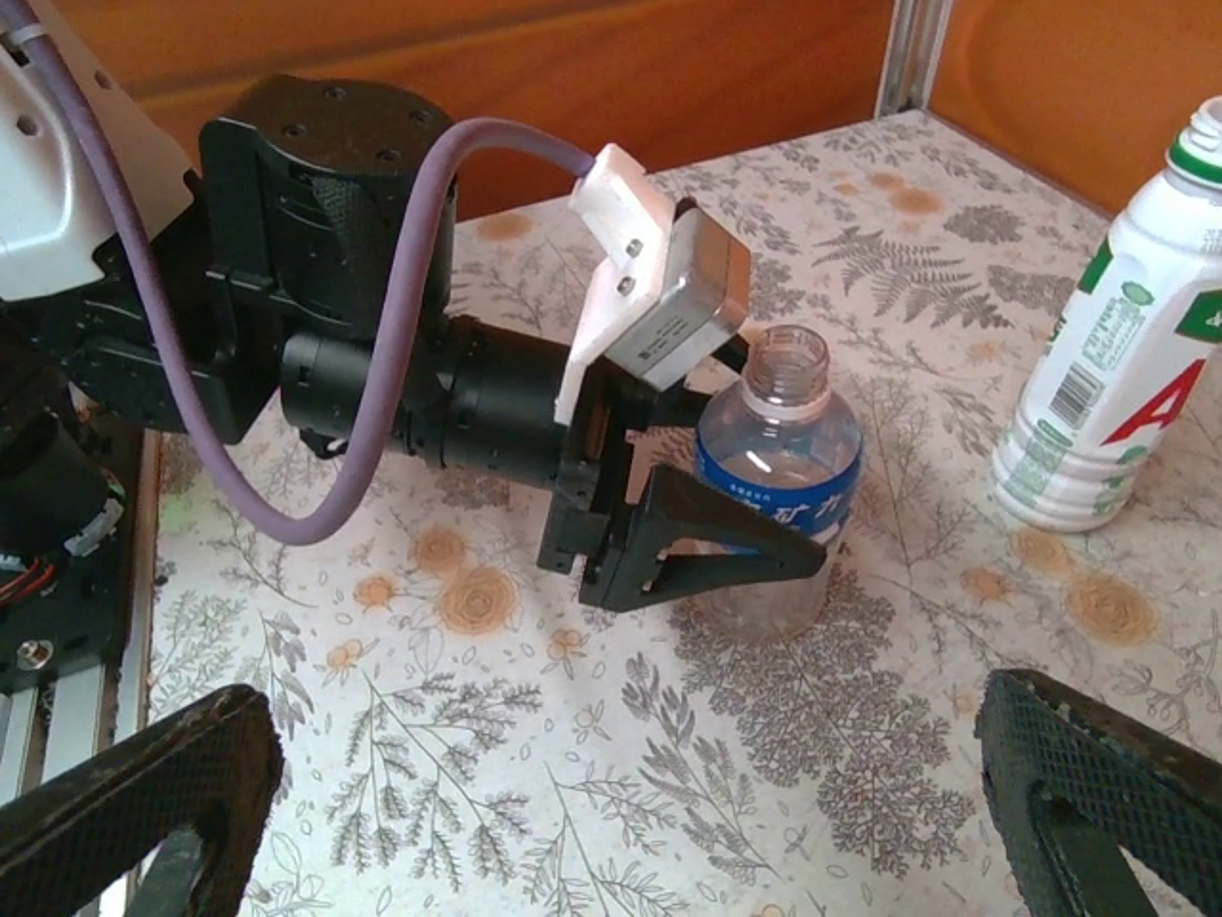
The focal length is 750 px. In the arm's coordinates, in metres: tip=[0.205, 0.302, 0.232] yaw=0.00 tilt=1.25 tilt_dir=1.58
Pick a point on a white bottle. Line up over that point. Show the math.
White bottle: at (1116, 342)
Spot straight below the gripper: below the picture
Error right in the picture ≈ 0.198 m
Error up in the picture ≈ 0.200 m
Picture right, in the arm's axes = (cos(yaw), sin(yaw)) = (cos(0.00), sin(0.00)) = (1.000, 0.000)
Picture up, in the arm's axes = (-sin(yaw), cos(yaw)) = (0.000, 1.000)
Move = error right × picture right + error up × picture up = 0.198 × (1.000, 0.000) + 0.200 × (0.000, 1.000) = (0.198, 0.200) m
Target = tip + move = (0.205, 0.302) + (0.198, 0.200) = (0.403, 0.502) m
Distance to move = √(0.198² + 0.200²) = 0.281 m
Lined up before the move (within 0.02 m)? 0.281 ≥ 0.02, so no
